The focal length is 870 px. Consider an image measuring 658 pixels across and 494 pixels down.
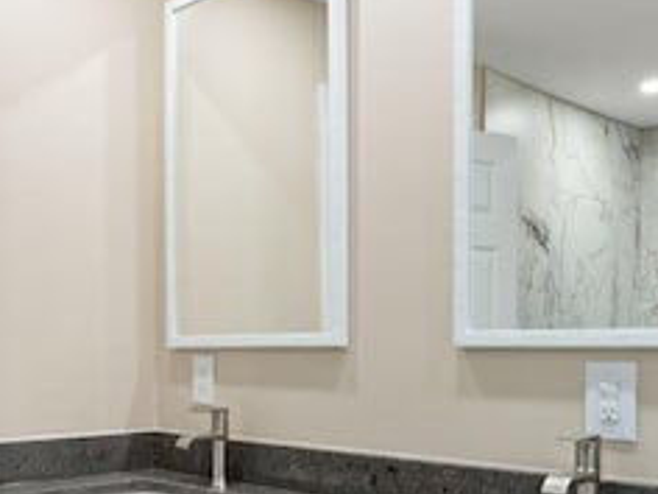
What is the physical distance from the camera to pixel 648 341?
151 cm

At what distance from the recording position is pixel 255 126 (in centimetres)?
225

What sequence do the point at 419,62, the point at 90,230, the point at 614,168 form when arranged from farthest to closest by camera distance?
the point at 90,230, the point at 419,62, the point at 614,168

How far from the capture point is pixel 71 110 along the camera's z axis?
2318mm

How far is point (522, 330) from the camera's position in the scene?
1679mm

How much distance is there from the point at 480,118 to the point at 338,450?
31.2 inches

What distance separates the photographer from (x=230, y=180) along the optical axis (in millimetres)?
2302

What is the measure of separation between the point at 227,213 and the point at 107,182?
0.36 metres

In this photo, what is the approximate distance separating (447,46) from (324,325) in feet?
2.17

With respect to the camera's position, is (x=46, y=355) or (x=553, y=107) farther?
(x=46, y=355)

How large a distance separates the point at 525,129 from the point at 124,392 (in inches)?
51.1

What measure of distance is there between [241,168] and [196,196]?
0.18 metres

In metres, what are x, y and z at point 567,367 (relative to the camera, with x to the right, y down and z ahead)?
(0.44, 0.23, 1.63)

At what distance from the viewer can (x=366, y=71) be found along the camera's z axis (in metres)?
2.00

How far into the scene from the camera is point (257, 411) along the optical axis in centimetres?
216

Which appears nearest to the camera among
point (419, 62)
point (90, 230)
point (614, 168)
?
point (614, 168)

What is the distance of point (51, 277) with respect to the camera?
223cm

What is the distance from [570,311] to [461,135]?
0.43 metres

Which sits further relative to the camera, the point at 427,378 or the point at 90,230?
the point at 90,230

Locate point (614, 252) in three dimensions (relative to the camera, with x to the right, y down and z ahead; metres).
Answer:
(0.51, 0.02, 1.58)

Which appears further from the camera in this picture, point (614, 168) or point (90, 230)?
point (90, 230)

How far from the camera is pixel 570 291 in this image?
5.36 feet

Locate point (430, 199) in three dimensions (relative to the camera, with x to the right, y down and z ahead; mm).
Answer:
(212, -93, 1863)
